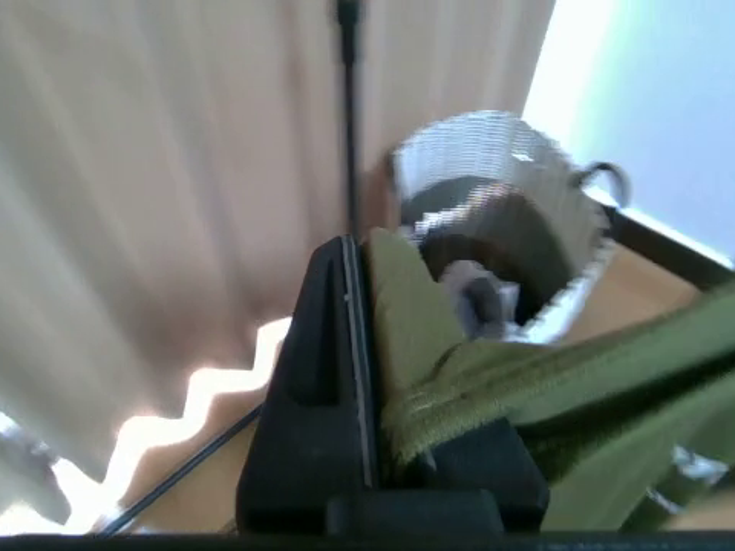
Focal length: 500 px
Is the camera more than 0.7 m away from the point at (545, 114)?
Yes
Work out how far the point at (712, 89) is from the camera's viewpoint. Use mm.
1092 mm
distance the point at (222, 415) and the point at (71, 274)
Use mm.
501 mm
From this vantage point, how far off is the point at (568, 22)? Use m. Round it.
1.25 m
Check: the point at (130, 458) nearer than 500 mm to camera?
No
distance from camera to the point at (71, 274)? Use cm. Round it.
68 cm
